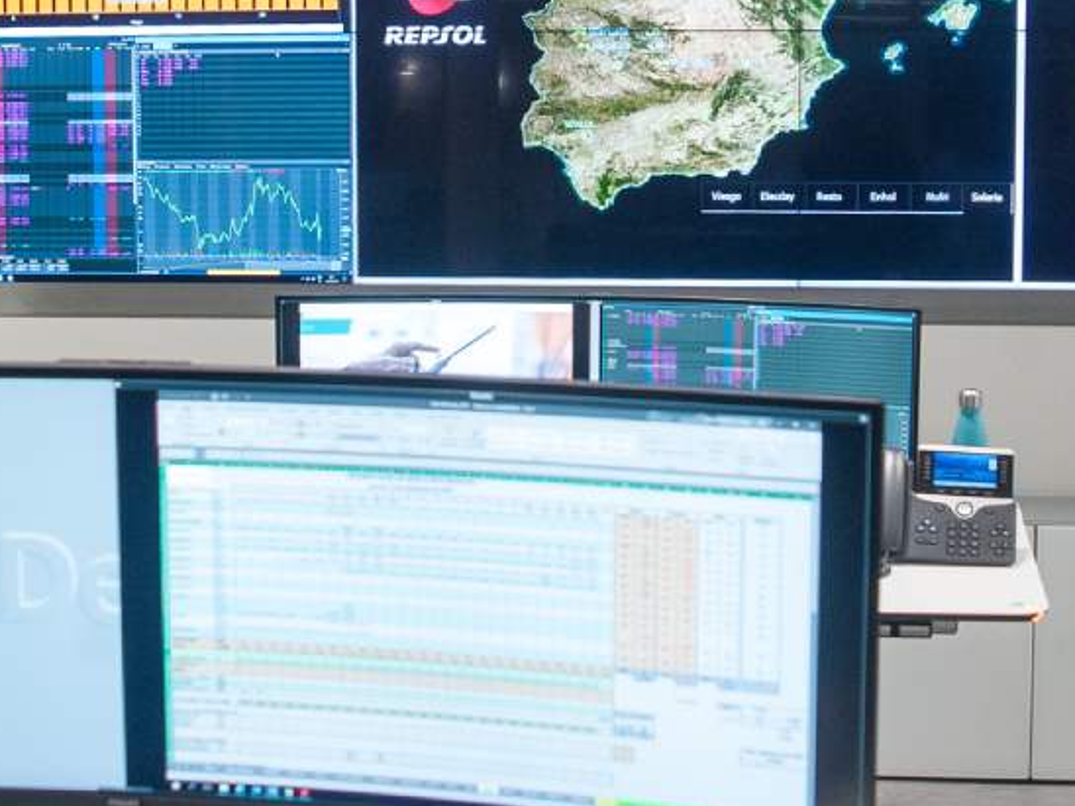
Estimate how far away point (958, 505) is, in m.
3.059
